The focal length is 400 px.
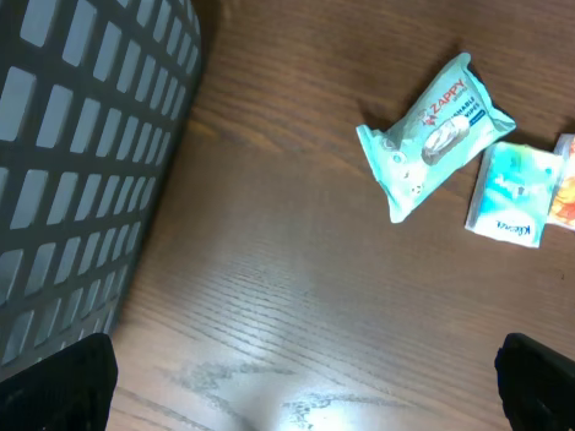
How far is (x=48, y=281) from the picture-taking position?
0.208 m

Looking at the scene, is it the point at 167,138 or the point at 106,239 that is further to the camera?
the point at 167,138

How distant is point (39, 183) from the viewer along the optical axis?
0.173 meters

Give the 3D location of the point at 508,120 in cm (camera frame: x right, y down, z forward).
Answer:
(17.8, -7.7, 31.2)

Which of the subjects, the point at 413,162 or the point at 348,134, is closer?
the point at 413,162

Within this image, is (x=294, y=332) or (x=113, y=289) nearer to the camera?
(x=113, y=289)

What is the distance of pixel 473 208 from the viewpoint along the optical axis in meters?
0.315

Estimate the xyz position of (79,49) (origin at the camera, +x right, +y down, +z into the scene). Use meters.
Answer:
(-0.086, -0.069, 0.167)

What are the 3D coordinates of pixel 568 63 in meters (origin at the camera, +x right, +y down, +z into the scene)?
(0.231, -0.126, 0.316)

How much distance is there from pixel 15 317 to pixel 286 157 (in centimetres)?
22.3

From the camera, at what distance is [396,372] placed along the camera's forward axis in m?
0.340

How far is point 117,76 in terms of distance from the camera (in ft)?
0.666

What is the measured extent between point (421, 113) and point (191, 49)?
0.576 ft

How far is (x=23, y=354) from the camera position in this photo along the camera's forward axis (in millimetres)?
207

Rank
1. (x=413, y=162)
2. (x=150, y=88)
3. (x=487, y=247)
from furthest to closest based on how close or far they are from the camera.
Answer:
(x=487, y=247)
(x=413, y=162)
(x=150, y=88)

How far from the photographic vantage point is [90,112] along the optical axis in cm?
19.1

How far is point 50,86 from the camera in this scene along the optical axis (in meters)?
0.159

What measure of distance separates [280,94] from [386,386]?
269mm

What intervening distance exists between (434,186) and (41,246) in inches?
10.34

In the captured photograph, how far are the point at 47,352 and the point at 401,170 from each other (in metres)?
0.260

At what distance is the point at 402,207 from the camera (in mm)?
313

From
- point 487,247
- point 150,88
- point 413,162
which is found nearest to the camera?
point 150,88

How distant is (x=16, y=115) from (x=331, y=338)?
281mm
